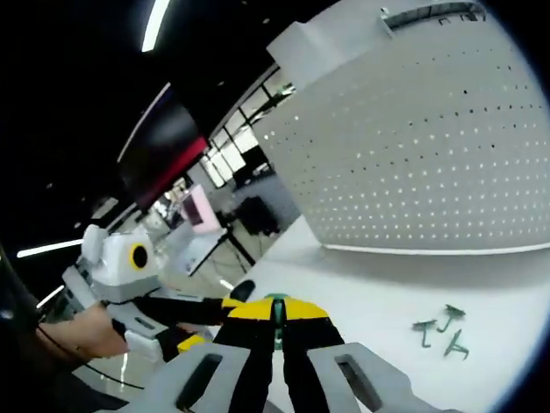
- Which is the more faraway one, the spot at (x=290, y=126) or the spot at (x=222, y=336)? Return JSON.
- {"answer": "spot at (x=290, y=126)"}
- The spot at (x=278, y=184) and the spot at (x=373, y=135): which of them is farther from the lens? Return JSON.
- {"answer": "spot at (x=278, y=184)"}
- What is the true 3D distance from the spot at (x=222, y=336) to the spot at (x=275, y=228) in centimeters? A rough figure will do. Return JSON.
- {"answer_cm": 276}
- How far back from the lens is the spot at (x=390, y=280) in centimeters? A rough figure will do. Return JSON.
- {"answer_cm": 29}
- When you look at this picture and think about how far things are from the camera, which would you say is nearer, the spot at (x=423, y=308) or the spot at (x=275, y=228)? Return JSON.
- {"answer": "spot at (x=423, y=308)"}
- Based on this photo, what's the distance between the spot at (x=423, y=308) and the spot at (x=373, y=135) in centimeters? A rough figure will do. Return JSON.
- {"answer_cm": 29}
